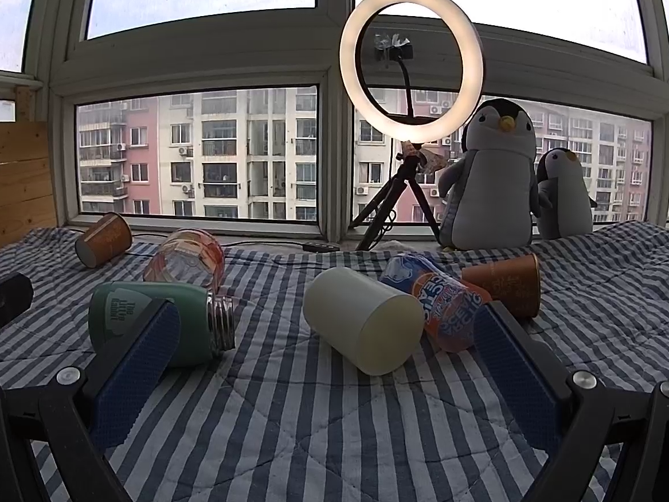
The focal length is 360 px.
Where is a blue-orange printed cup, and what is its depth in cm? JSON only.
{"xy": [438, 300], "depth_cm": 28.8}
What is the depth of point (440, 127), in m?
0.501
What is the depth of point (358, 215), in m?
0.706
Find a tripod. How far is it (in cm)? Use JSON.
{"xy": [411, 70], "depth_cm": 58.4}
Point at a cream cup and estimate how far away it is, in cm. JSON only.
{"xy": [363, 320], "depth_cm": 24.8}
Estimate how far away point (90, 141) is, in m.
0.734
